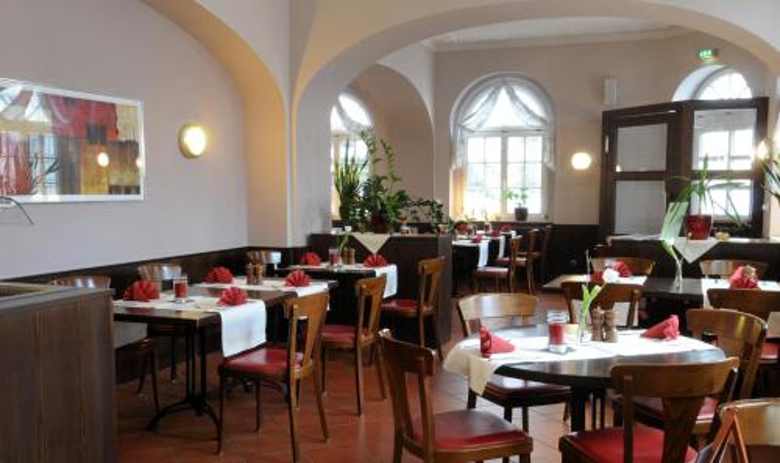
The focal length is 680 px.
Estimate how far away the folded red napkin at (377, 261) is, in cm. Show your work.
Opposite edges: (363, 262), (387, 262)
Physical span ≈ 19.2 cm
Span in the image = 387 - 363 = 24 px
Depth = focal length × physical span / span in the image = 680 × 19.2 / 24 = 544.0 cm
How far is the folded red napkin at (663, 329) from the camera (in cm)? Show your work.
Opposite edges: (642, 336), (677, 315)
Physical span ≈ 18.0 cm
Span in the image = √((677 - 642)² + (336 - 315)²) = 41 px
Depth = focal length × physical span / span in the image = 680 × 18.0 / 41 = 298.5 cm
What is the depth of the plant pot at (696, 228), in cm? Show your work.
Opposite edges: (685, 227), (711, 227)
Physical span ≈ 20.8 cm
Span in the image = 711 - 685 = 26 px
Depth = focal length × physical span / span in the image = 680 × 20.8 / 26 = 544.0 cm
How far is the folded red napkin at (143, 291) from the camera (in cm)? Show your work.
Opposite edges: (124, 291), (159, 291)
Physical span ≈ 19.8 cm
Span in the image = 159 - 124 = 35 px
Depth = focal length × physical span / span in the image = 680 × 19.8 / 35 = 384.7 cm
